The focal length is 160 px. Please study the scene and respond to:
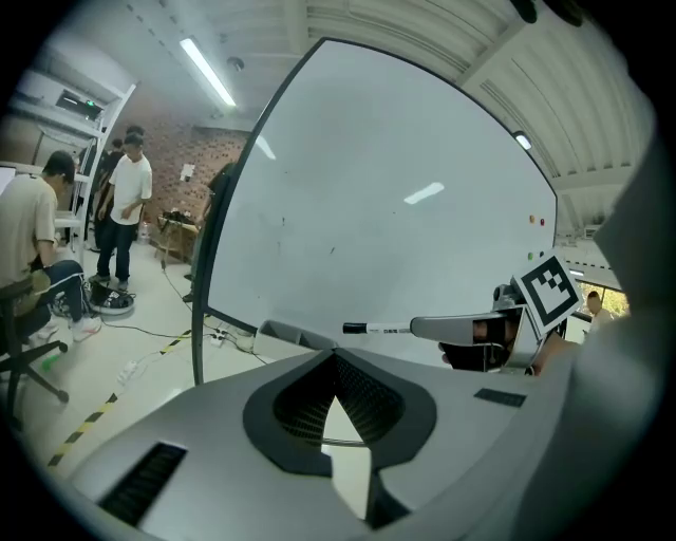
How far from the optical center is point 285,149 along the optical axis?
0.297 metres

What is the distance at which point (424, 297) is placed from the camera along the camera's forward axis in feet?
1.162

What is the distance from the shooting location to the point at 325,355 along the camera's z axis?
0.097 metres

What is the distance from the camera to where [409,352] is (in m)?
0.375

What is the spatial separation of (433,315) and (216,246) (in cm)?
55.8

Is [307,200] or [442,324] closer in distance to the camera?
[442,324]

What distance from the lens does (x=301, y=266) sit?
33.4 cm

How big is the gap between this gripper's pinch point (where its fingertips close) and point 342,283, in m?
0.233

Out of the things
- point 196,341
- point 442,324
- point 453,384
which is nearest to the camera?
point 453,384

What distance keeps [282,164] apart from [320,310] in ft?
1.096

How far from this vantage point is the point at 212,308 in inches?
13.39

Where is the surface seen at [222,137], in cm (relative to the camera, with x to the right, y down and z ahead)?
(-196.1, -225.1, 192.0)

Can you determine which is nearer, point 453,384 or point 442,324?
point 453,384

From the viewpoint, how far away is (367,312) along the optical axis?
0.353 meters

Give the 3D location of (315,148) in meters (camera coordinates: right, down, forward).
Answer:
(-0.046, -0.263, 0.299)

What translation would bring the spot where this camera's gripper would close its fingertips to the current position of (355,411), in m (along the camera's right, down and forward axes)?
(0.003, 0.027, -0.038)

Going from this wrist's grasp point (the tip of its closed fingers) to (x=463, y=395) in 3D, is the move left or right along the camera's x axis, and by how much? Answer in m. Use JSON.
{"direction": "right", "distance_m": 0.041}

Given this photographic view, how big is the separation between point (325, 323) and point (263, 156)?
1.334 feet

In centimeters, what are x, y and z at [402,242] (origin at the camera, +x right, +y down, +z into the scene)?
(14.6, -5.8, 33.4)

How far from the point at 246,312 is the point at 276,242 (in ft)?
0.598

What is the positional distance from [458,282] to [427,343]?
0.184 m

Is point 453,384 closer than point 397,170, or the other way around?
point 453,384

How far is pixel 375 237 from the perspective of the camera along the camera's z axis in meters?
0.330

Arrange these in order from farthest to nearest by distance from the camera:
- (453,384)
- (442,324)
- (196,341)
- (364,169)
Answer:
1. (196,341)
2. (364,169)
3. (442,324)
4. (453,384)

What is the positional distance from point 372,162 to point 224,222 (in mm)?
358

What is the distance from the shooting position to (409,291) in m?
0.350

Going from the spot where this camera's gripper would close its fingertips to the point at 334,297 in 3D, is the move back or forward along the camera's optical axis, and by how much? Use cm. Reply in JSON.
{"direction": "forward", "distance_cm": 23.5}
